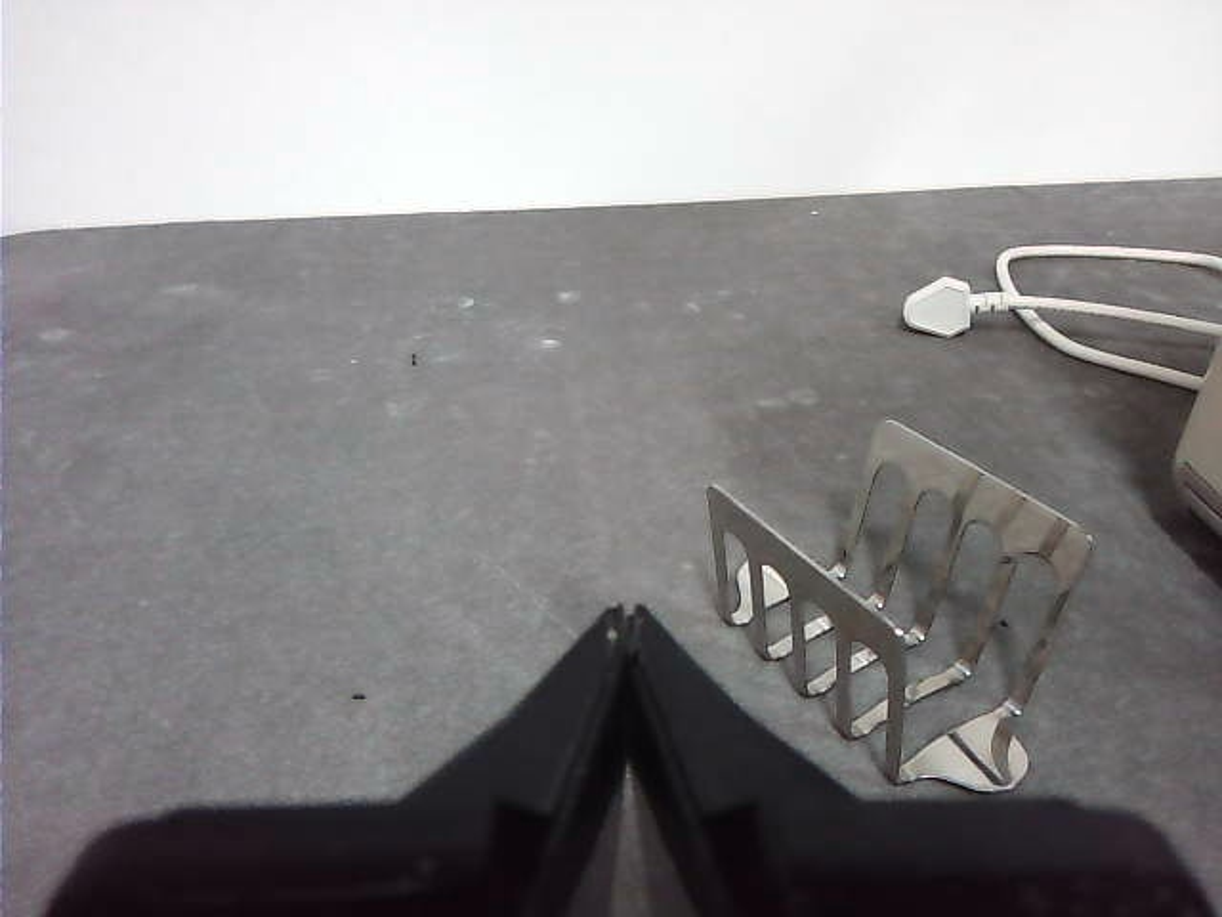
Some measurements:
[request] Could you tell me whether the white plug would fit into a gap 8 centimetres wide?
[reply] yes
[request] Which of the rack and the white plug is at the greater distance from the camera? Answer in a sentence.
[reply] The more distant is the white plug.
